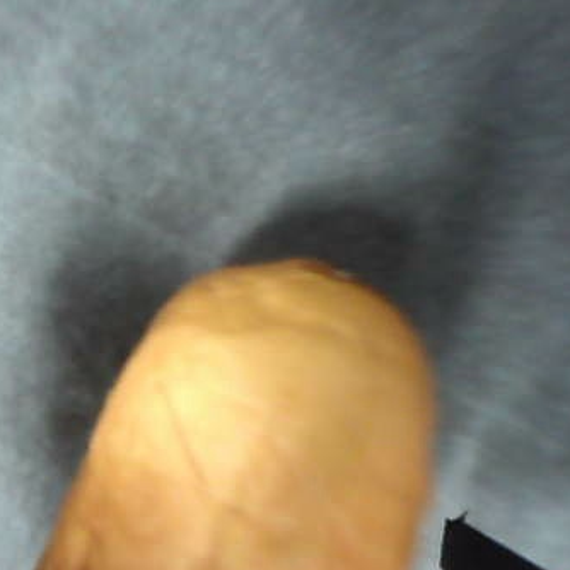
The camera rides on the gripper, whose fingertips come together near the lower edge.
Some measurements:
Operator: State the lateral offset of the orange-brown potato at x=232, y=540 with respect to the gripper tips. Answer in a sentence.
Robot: Centering the tool tip on the orange-brown potato at x=232, y=540 calls for a sideways translation of 0.4 centimeters to the right.
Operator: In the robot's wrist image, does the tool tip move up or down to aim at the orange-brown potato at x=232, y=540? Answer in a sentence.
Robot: From the wrist cam's viewpoint, getting the tool on the orange-brown potato at x=232, y=540 means going up.
